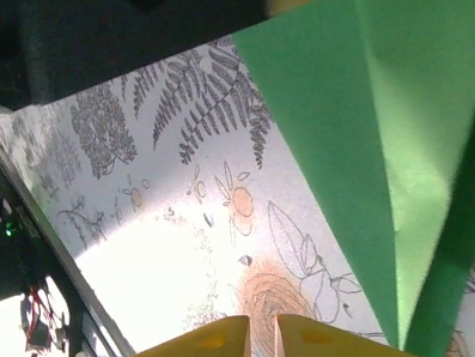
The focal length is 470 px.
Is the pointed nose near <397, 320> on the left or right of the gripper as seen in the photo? right
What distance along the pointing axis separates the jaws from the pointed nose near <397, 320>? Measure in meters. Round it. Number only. 0.02
